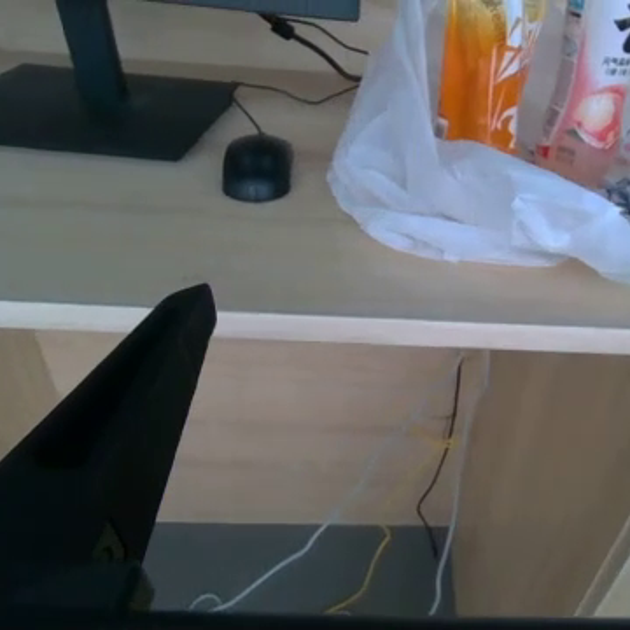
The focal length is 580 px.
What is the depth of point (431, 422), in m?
1.012
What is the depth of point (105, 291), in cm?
32.3
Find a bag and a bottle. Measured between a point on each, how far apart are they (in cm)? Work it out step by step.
Bag: pixel (447, 200), depth ≈ 36.2 cm
Bottle: pixel (490, 25), depth ≈ 37.5 cm
Gap in the image plane ≈ 12.3 cm
Depth gap = 37.5 - 36.2 = 1.3 cm
Distance = √(gap in the image plane² + depth gap²) = √(12.3² + 1.3²) = 12.4 cm
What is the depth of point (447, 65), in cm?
41.2
